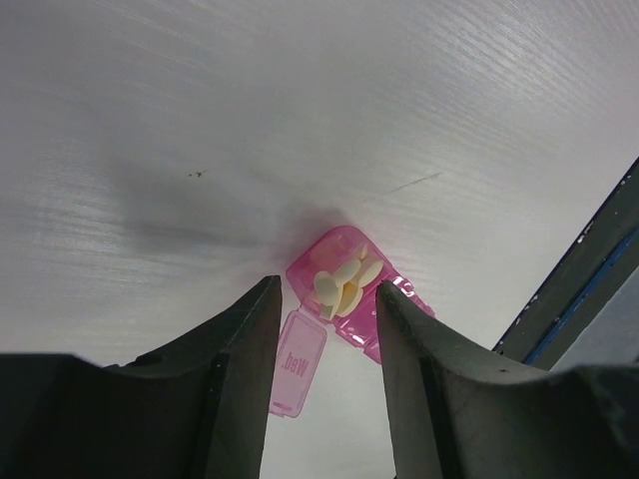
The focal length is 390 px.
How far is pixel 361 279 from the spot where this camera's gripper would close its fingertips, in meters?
0.021

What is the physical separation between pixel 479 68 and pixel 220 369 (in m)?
0.155

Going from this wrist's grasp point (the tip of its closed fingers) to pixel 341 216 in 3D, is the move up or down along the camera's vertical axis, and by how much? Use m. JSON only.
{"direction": "up", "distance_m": 0.030}

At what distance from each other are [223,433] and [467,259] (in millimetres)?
193

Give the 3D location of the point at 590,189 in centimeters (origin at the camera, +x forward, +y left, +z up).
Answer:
(25.2, -17.3, 3.3)

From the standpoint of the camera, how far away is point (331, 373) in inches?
9.23

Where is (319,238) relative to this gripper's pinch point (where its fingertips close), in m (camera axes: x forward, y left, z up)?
(0.023, 0.003, 0.020)

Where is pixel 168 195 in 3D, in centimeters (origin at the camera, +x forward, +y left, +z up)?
(13.2, 5.3, 1.5)

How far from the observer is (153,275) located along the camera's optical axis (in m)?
0.146

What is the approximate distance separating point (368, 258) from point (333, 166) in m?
0.040

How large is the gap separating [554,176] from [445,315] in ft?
0.353

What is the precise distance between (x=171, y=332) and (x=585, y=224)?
0.916ft

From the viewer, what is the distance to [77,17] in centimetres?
9.8

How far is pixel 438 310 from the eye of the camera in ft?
0.819

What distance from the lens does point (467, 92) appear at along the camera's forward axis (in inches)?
6.48

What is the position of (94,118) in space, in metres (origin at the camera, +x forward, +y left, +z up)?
(0.111, 0.066, 0.035)

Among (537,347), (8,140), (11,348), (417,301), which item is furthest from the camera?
(537,347)

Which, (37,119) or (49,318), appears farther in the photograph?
(49,318)

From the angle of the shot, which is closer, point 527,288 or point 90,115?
point 90,115

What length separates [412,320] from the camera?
102mm

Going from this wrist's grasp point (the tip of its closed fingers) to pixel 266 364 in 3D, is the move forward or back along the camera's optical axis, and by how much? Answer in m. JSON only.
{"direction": "back", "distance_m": 0.031}

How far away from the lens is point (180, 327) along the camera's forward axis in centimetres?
16.5

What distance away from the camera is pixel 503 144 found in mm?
192

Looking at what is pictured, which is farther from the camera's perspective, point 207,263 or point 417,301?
point 417,301

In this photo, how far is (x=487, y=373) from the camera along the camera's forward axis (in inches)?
2.56

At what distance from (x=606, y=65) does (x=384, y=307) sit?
0.178 metres

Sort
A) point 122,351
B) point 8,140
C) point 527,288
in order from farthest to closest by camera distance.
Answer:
point 527,288 > point 122,351 > point 8,140
